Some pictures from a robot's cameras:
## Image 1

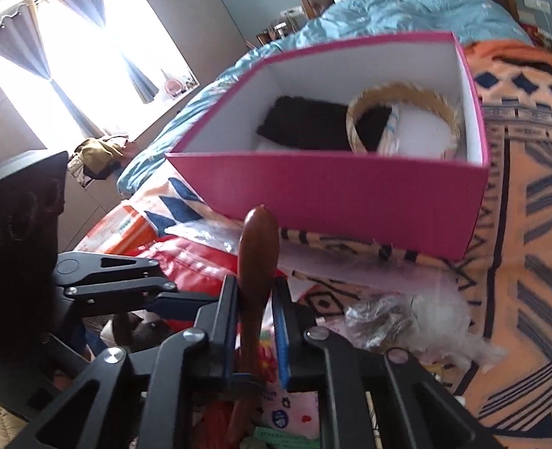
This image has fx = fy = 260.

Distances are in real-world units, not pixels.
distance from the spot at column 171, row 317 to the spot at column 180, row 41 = 2.64 m
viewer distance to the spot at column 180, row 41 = 1.92 m
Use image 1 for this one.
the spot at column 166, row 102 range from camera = 2.25 m
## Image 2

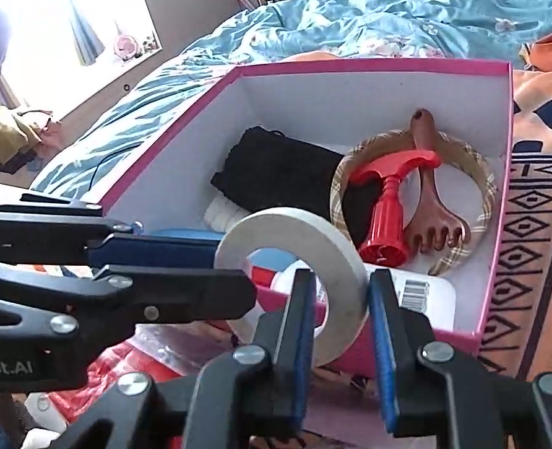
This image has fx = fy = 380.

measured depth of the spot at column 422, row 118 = 0.31 m
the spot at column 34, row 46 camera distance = 1.87 m
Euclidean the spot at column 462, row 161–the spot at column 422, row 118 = 0.05 m
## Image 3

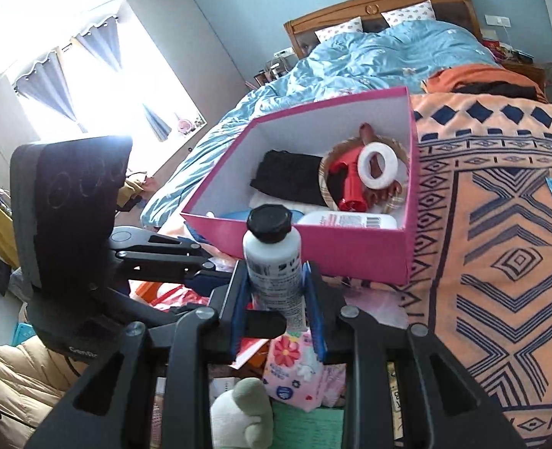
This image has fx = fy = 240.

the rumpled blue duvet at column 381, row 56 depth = 0.90 m
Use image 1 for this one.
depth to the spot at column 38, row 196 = 0.09 m
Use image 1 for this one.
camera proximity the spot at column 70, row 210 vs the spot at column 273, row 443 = the spot at column 273, row 443
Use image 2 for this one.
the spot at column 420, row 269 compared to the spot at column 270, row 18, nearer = the spot at column 420, row 269
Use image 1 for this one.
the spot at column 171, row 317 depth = 0.14 m
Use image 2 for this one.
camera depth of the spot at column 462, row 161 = 0.31 m
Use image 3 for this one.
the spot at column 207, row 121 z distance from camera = 2.39 m
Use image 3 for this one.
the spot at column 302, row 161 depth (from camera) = 0.39 m
